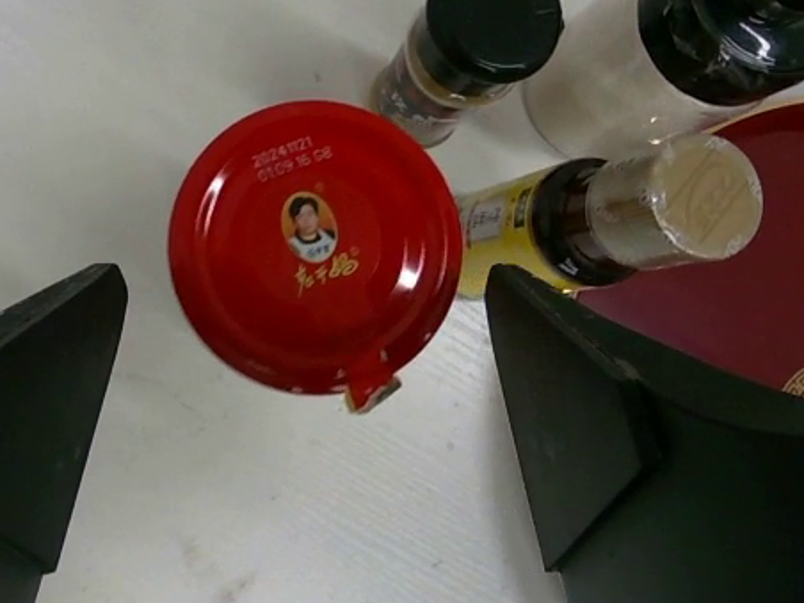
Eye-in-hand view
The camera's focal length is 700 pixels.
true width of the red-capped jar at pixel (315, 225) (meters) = 0.06
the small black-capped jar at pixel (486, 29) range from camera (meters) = 0.20
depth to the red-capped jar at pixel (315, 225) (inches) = 6
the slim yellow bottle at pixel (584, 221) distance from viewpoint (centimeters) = 17
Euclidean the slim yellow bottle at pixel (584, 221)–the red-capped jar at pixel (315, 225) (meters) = 0.07
